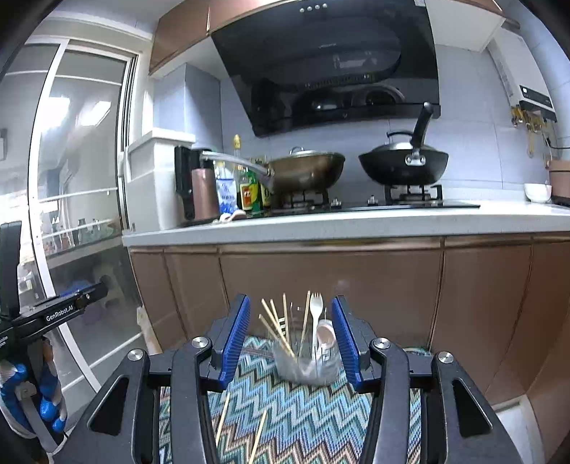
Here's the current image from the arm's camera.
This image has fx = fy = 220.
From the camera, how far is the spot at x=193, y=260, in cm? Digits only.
64
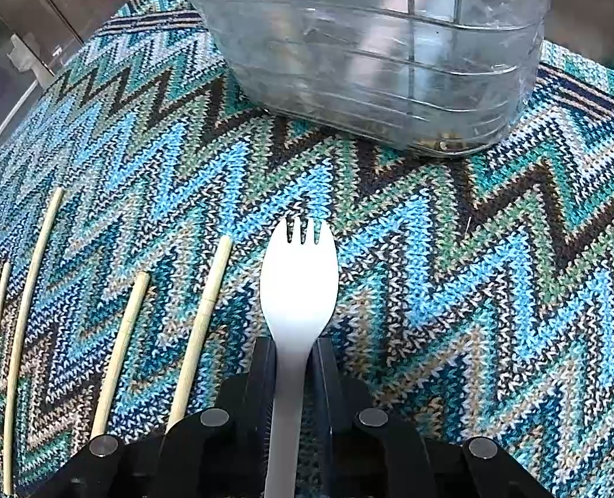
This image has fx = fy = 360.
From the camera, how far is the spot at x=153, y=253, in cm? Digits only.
15
